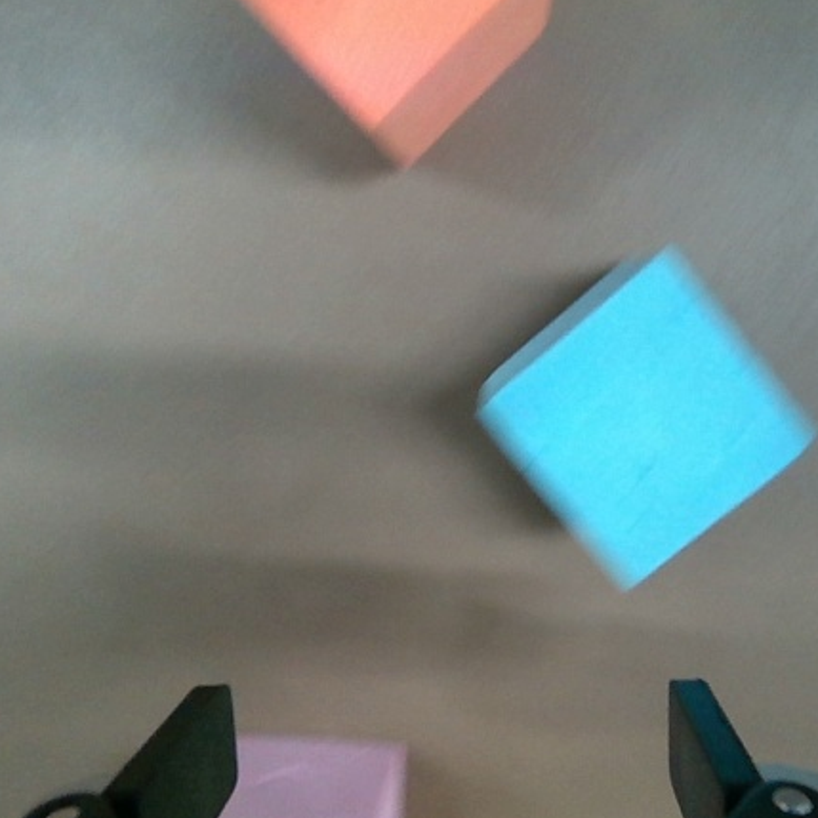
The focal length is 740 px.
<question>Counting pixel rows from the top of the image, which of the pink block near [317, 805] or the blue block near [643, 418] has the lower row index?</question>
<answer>the blue block</answer>
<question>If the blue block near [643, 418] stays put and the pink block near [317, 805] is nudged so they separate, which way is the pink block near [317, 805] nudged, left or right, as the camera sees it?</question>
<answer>left</answer>
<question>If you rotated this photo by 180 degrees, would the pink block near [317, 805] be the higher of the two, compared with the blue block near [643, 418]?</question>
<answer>yes</answer>
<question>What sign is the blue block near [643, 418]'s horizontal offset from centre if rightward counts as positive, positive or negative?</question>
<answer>positive</answer>
